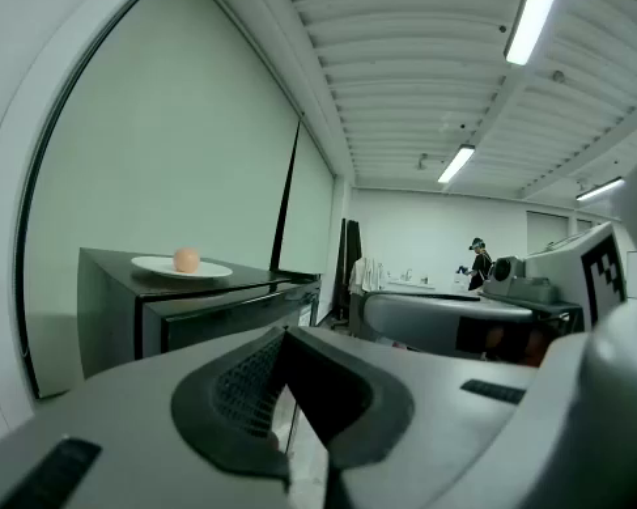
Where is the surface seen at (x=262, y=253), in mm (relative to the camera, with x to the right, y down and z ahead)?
(-446, -6, 1529)

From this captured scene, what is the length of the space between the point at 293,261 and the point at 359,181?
2.81 metres

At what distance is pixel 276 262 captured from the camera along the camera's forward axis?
175.6 centimetres

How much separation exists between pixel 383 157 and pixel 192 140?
3.20 m

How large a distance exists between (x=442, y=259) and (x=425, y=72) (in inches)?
127.75

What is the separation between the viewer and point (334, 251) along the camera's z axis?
10.989 feet

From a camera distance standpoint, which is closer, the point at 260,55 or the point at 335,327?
the point at 260,55

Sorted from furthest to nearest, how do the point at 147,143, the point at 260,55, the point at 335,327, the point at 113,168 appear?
the point at 335,327 > the point at 260,55 > the point at 147,143 > the point at 113,168

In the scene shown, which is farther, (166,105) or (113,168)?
(166,105)

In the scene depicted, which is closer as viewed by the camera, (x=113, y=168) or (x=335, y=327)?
(x=113, y=168)

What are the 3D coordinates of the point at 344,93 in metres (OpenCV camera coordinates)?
(0.353, -1.751, 1.786)

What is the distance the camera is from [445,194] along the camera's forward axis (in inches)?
149.81

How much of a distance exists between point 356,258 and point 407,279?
3.934 feet

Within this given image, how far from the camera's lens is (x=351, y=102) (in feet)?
6.33

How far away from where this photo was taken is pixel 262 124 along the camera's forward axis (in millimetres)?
1221

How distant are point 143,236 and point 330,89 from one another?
2240 mm

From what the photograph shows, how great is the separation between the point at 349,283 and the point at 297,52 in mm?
2999

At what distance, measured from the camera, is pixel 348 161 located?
3.22 meters

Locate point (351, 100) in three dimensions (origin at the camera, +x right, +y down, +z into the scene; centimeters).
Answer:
(43.8, -174.7, 189.1)

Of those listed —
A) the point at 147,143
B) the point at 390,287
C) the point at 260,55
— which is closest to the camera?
the point at 147,143

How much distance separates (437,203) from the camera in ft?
12.53

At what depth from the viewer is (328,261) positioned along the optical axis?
3.35 m

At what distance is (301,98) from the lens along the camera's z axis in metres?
1.58
